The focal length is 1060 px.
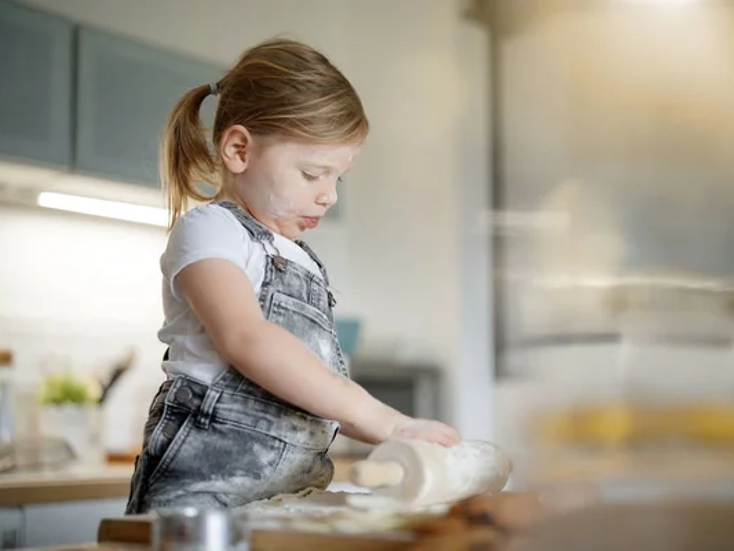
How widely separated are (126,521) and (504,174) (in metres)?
0.41

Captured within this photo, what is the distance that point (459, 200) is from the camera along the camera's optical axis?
365 centimetres

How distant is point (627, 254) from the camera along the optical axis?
1.31ft

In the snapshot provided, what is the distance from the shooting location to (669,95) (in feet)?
1.33

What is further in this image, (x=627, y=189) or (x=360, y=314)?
(x=360, y=314)

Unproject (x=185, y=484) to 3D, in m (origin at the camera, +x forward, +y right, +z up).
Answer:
(0.87, -0.15, -0.17)

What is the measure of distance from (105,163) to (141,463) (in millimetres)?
1540

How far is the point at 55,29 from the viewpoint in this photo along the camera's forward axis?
7.43ft

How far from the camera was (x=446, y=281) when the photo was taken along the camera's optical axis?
3.58 metres

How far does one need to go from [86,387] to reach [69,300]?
0.27m

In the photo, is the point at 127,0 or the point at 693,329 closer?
the point at 693,329

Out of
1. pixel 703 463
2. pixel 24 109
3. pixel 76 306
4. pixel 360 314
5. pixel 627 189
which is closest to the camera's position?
pixel 703 463

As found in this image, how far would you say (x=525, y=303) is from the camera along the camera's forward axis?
0.45 m

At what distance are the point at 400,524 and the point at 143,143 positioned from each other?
1.92 metres

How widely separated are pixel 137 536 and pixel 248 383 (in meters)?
0.19

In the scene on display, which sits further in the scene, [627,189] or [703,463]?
[627,189]

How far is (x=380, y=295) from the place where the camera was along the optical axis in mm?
3701

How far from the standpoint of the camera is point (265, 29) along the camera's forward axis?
3.16 metres

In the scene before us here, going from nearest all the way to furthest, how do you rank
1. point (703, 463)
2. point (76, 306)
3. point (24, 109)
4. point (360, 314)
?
point (703, 463)
point (24, 109)
point (76, 306)
point (360, 314)

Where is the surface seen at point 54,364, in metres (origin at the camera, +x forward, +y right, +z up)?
(2.52, -0.74, -0.21)

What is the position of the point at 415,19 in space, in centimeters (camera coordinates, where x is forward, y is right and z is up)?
(396, 18, 95)

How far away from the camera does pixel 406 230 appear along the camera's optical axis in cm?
371

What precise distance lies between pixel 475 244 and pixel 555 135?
10.2 ft
